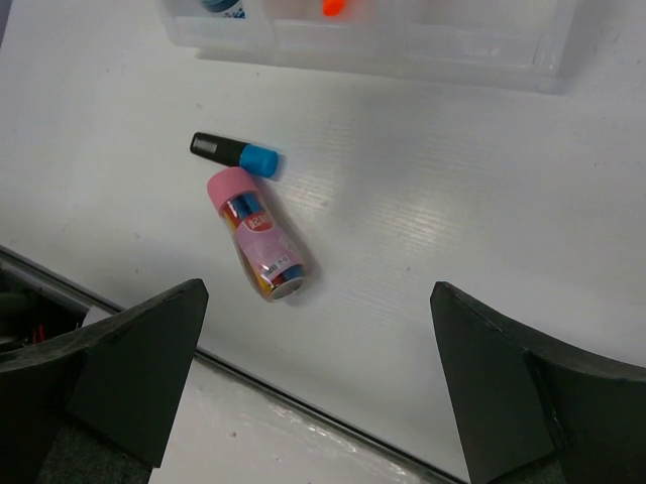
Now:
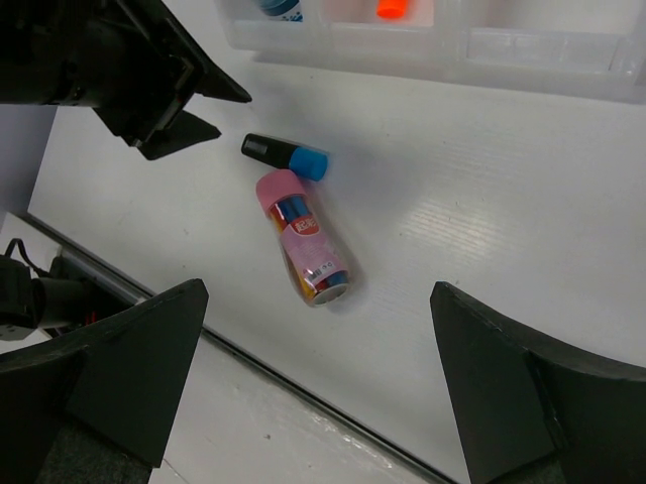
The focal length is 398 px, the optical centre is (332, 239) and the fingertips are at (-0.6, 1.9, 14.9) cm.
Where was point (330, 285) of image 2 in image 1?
[286, 280]
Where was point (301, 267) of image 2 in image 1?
[257, 263]
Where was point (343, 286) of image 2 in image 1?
[299, 280]
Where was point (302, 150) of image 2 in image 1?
[252, 147]
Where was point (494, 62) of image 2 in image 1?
[431, 57]
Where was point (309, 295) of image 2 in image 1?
[266, 291]
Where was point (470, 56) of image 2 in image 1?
[409, 52]
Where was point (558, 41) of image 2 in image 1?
[489, 38]
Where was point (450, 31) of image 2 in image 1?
[390, 28]
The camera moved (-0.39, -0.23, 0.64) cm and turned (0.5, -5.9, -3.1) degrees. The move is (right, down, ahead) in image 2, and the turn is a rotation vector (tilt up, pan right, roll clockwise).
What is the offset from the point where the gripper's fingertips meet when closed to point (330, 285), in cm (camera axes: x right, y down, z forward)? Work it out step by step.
Same point in image 1: (286, 280)
Lens distortion: small
Without the rotation = (286, 280) rotated by (-0.5, 5.9, 3.1) degrees = (325, 282)
Disparity in x = 325 - 330 = -5 px, too small to triangulate
Depth ≈ 31.4 cm
Right of the camera = (x - centre x) * depth / focal length = (330 - 332) * 31.4 / 398 = -0.2 cm
Down from the camera = (y - centre y) * depth / focal length = (285 - 239) * 31.4 / 398 = 3.6 cm
Offset = (right, down, depth) - fingertips = (-0.2, 3.6, 31.4) - (-0.6, 1.9, 14.9) = (0.4, 1.7, 16.5) cm
Between the fingers? no
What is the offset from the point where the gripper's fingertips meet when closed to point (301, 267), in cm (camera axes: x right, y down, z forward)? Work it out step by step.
Same point in image 1: (257, 263)
Lens distortion: small
Without the rotation = (257, 263) rotated by (-0.5, 5.9, 3.1) degrees = (297, 263)
Disparity in x = 297 - 301 = -4 px, too small to triangulate
Depth ≈ 32.1 cm
Right of the camera = (x - centre x) * depth / focal length = (301 - 332) * 32.1 / 398 = -2.5 cm
Down from the camera = (y - centre y) * depth / focal length = (267 - 239) * 32.1 / 398 = 2.3 cm
Offset = (right, down, depth) - fingertips = (-2.5, 2.3, 32.1) - (-0.6, 1.9, 14.9) = (-1.9, 0.4, 17.2) cm
Between the fingers? no
